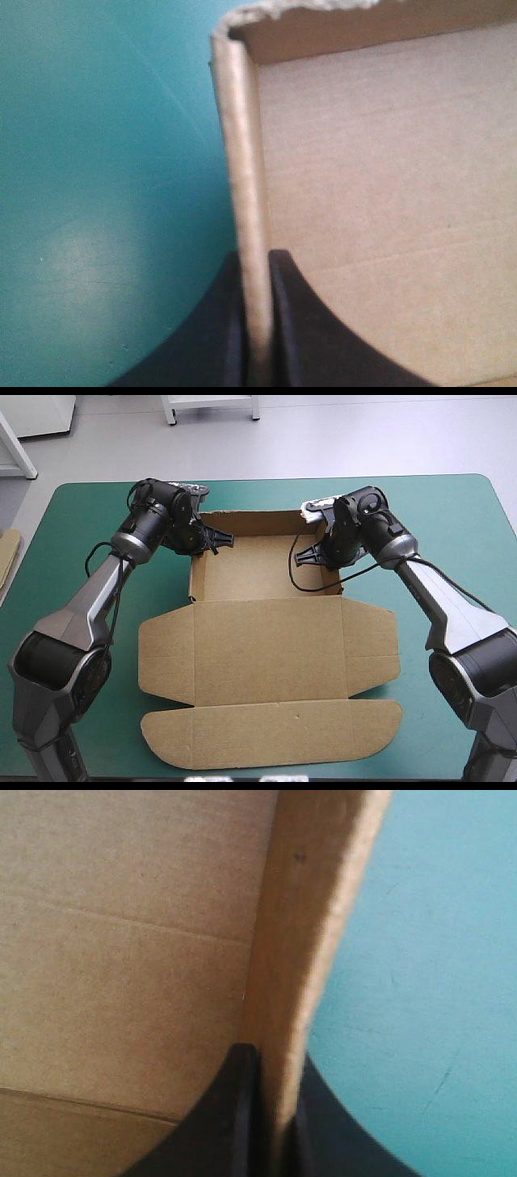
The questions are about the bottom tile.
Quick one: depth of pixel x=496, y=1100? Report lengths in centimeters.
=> 24.0
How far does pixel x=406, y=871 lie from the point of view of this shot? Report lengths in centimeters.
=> 22.4
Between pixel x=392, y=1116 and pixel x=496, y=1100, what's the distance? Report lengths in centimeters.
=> 5.3
